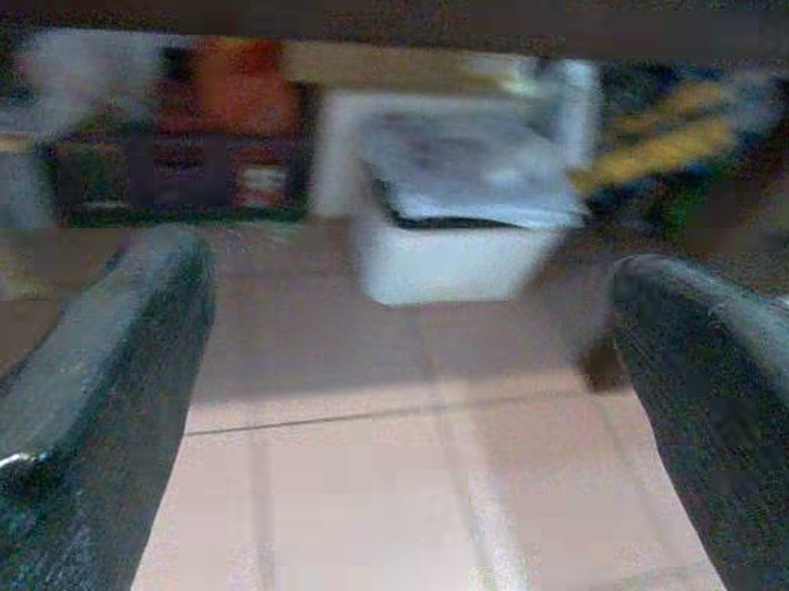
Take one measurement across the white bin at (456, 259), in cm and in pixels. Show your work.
True size ≈ 31.5 cm
Opposite edges: (351, 237), (530, 276)
Size in the image = √((530 - 351)² + (276 - 237)²) = 183 px
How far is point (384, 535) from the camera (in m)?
0.806
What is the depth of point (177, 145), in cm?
98.4
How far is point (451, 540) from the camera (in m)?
0.816
